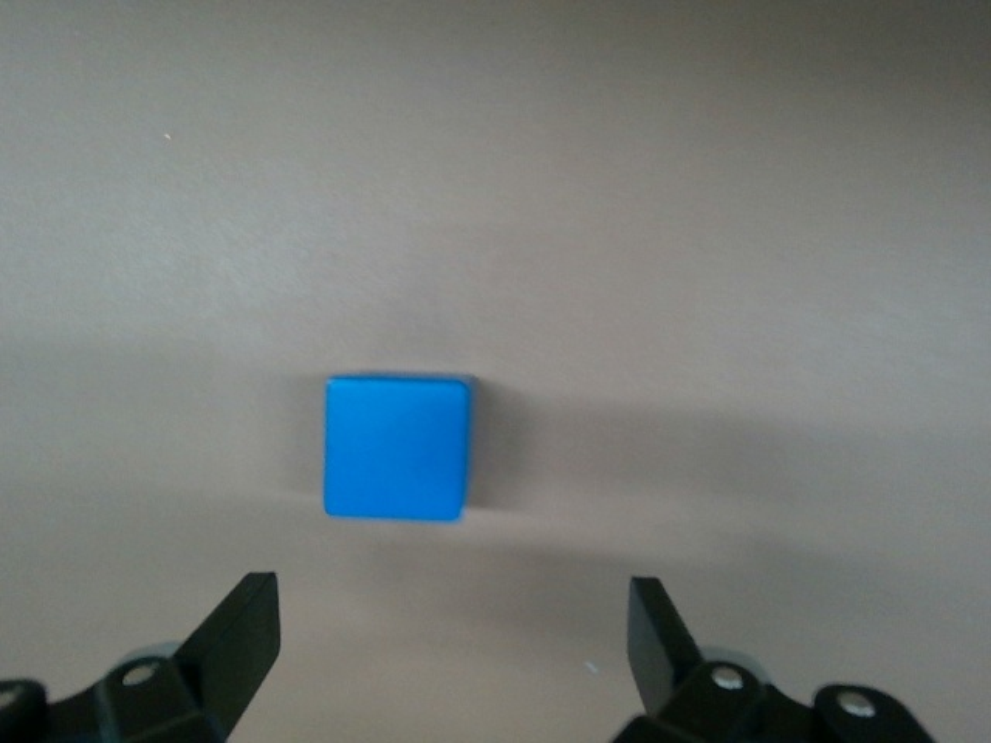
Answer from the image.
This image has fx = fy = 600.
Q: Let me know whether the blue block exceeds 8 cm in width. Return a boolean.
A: False
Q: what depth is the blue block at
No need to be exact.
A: I'd say 20 cm.
